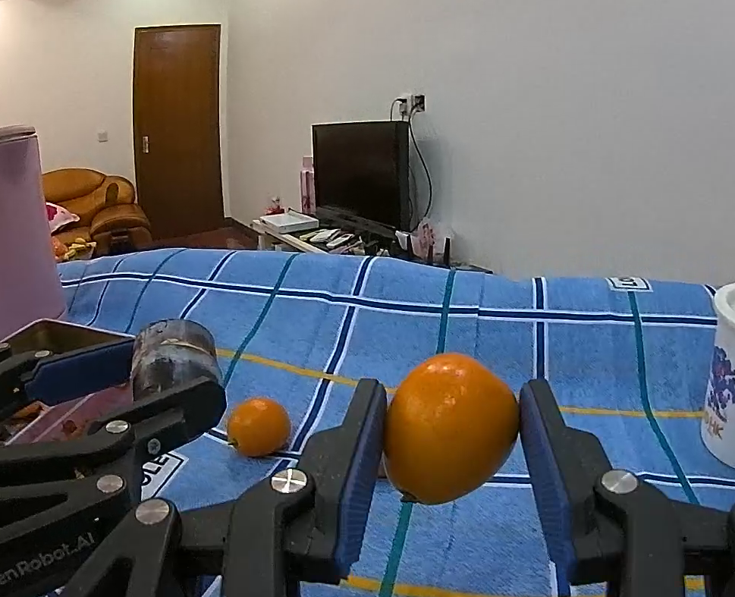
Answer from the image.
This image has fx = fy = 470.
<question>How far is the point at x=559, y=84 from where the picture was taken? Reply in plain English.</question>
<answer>The camera depth at the point at x=559, y=84 is 1.21 metres.</answer>
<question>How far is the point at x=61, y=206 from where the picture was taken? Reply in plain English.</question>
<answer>The camera depth at the point at x=61, y=206 is 3.16 metres.</answer>
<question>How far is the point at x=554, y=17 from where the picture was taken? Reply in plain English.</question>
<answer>The camera depth at the point at x=554, y=17 is 1.15 metres.</answer>
